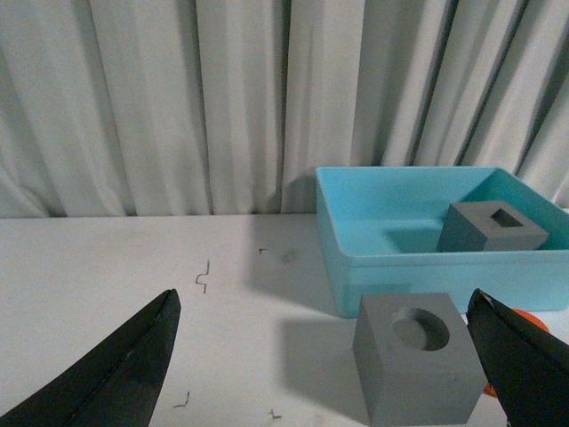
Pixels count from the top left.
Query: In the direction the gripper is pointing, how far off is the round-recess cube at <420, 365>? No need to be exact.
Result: 11 centimeters
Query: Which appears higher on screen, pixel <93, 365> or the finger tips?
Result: the finger tips
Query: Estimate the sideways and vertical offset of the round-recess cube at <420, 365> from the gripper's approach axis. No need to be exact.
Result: 10 centimeters right, 17 centimeters down
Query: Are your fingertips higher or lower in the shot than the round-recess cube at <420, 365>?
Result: higher
